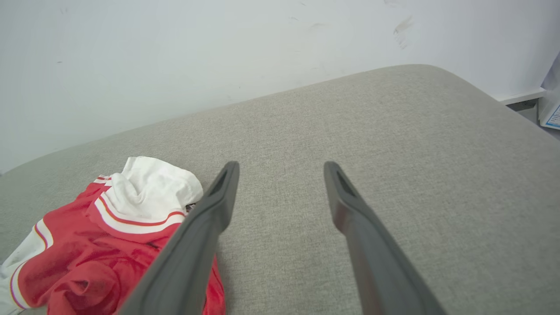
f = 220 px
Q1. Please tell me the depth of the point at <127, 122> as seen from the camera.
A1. 64.4 cm.

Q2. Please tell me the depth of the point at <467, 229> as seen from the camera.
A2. 17.7 cm.

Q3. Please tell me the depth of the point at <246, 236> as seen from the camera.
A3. 21.3 cm.

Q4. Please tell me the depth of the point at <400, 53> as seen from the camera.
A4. 56.3 cm.

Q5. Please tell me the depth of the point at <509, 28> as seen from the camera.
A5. 52.6 cm.

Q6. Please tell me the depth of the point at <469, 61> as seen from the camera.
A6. 58.4 cm.

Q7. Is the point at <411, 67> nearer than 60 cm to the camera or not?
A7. Yes.

